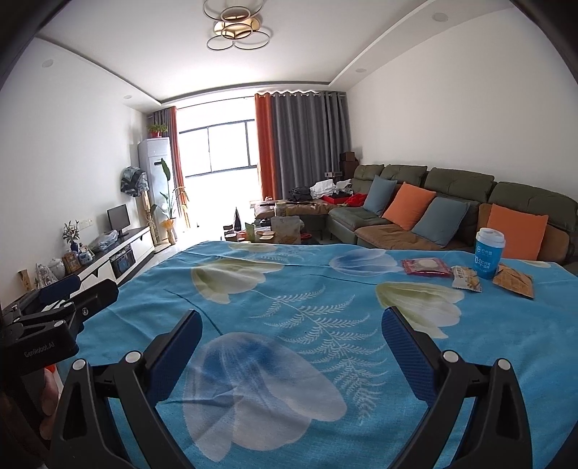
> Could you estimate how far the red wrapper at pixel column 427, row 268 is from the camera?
Roughly 31.5 cm from the viewpoint.
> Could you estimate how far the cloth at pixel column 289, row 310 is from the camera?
Roughly 26.1 cm from the viewpoint.
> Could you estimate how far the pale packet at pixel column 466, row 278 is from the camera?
Roughly 25.6 cm from the viewpoint.
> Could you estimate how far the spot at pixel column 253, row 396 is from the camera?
Roughly 15.1 cm from the viewpoint.
